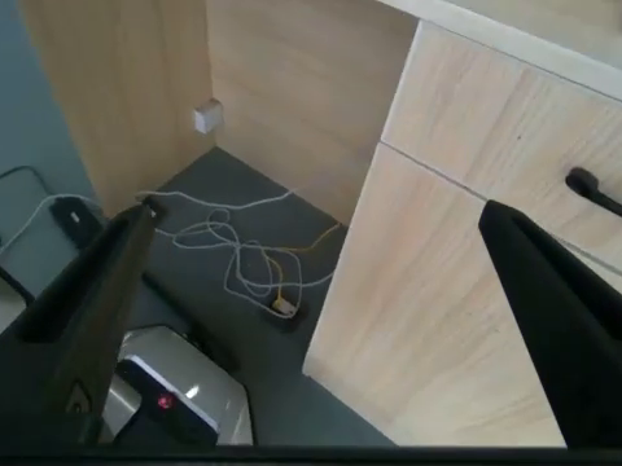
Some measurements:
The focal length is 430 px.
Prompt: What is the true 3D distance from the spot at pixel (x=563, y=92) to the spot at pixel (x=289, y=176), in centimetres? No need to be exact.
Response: 108 cm

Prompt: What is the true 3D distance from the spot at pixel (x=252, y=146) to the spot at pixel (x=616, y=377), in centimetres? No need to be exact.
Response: 137 cm

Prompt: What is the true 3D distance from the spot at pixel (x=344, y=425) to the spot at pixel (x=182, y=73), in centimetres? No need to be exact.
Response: 107 cm

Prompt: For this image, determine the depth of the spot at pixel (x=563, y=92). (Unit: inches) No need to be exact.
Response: 12 in

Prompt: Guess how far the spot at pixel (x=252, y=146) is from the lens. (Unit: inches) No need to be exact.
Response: 54 in

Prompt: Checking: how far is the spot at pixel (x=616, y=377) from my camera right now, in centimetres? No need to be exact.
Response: 8 cm

